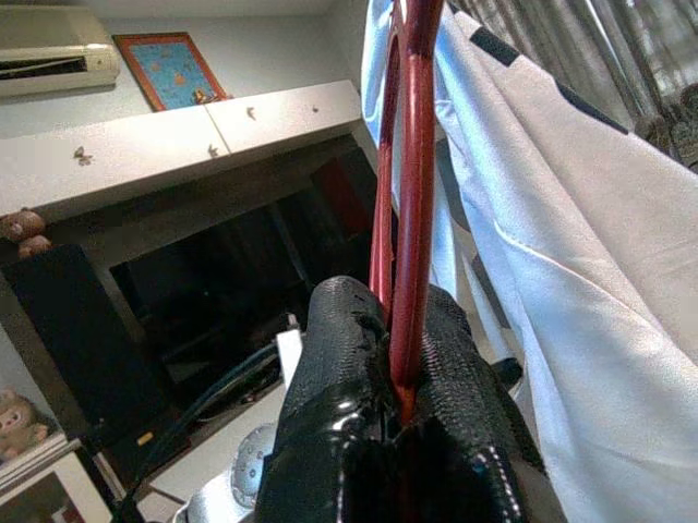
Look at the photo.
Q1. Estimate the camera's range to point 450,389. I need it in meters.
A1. about 0.059 metres

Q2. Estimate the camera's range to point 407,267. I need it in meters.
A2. about 0.060 metres

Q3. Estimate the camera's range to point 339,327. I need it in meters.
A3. about 0.068 metres

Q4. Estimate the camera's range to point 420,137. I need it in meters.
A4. about 0.057 metres

